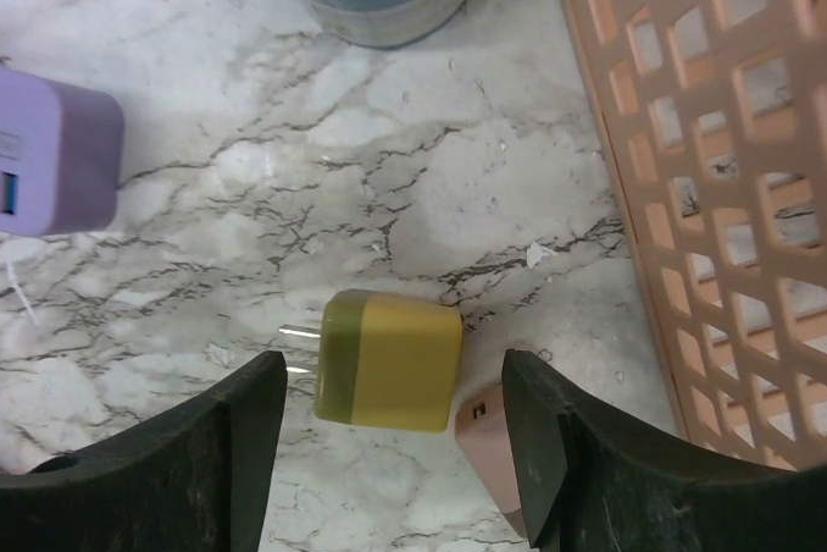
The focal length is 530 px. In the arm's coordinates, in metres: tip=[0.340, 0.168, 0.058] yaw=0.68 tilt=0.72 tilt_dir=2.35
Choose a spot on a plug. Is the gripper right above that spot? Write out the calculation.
Plug: pixel (388, 336)
Spot straight below the gripper: (402, 346)
Offset right in the picture: about -0.004 m
Offset up in the picture: about 0.003 m
Picture right, in the arm's axes = (cos(yaw), sin(yaw)) = (cos(0.68), sin(0.68)) = (0.778, 0.629)
Picture up, in the arm's axes = (-sin(yaw), cos(yaw)) = (-0.629, 0.778)
Move = offset right * picture right + offset up * picture up = -0.004 * (0.778, 0.629) + 0.003 * (-0.629, 0.778) = (-0.005, 0.000) m
Target = tip + move = (0.340, 0.168) + (-0.005, 0.000) = (0.335, 0.168) m
Distance to move = sqrt((-0.005)^2 + 0.000^2) = 0.005 m
Lined up (within 0.02 m)? 0.005 < 0.02, so yes
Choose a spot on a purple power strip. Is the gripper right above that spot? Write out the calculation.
Purple power strip: pixel (11, 137)
Spot straight below the gripper: (402, 346)
Offset right in the picture: about -0.116 m
Offset up in the picture: about 0.064 m
Picture right, in the arm's axes = (cos(yaw), sin(yaw)) = (cos(0.68), sin(0.68)) = (0.778, 0.629)
Picture up, in the arm's axes = (-sin(yaw), cos(yaw)) = (-0.629, 0.778)
Move = offset right * picture right + offset up * picture up = -0.116 * (0.778, 0.629) + 0.064 * (-0.629, 0.778) = (-0.131, -0.023) m
Target = tip + move = (0.340, 0.168) + (-0.131, -0.023) = (0.209, 0.145) m
Distance to move = sqrt((-0.131)^2 + (-0.023)^2) = 0.133 m
Lined up (within 0.02 m)? 0.133 >= 0.02, so no
